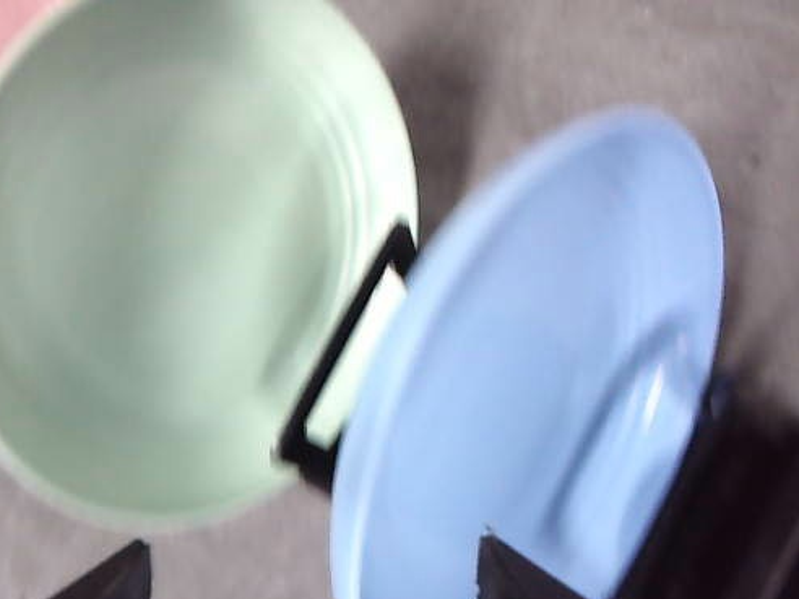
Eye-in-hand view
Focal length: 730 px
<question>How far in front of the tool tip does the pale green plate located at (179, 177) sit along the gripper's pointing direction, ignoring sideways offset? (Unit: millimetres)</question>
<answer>It's 185mm.</answer>
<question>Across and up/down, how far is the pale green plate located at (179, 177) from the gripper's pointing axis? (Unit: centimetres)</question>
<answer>Move 5.0cm left and 4.6cm up.</answer>
